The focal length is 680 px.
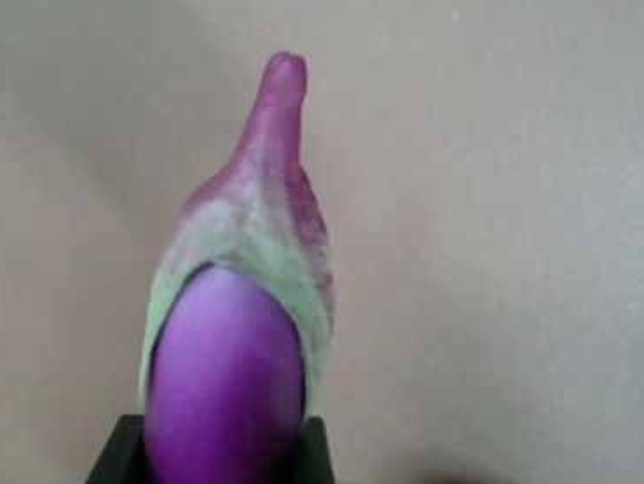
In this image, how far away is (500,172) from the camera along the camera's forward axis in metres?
0.284

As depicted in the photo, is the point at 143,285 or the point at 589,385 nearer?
the point at 589,385

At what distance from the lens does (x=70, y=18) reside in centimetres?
29.5

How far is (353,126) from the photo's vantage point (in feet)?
0.946

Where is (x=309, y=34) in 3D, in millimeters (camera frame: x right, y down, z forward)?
(-5, -87, 282)

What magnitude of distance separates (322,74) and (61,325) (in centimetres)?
17.9

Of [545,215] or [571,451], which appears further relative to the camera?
[571,451]

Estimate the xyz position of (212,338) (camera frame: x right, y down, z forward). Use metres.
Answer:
(-0.020, 0.018, 0.124)

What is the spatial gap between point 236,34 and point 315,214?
17.2 cm

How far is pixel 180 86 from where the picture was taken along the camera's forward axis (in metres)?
0.295

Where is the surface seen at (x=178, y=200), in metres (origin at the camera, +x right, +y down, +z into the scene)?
(-0.066, -0.019, 0.307)

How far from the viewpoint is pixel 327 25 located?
0.280m

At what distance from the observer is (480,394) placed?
0.306m

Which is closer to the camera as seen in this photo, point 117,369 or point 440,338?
point 440,338

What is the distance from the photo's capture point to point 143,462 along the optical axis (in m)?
0.148

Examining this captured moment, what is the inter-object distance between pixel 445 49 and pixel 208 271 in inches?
7.28

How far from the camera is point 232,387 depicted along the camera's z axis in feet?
0.404

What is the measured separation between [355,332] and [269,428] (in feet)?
0.596

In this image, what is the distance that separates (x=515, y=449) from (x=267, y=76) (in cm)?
22.9

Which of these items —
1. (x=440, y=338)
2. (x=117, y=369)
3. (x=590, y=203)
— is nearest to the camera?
(x=590, y=203)

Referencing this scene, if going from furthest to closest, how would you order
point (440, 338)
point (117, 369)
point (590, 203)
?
point (117, 369) → point (440, 338) → point (590, 203)

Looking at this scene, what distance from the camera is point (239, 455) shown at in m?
0.124

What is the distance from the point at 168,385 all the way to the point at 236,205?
36mm
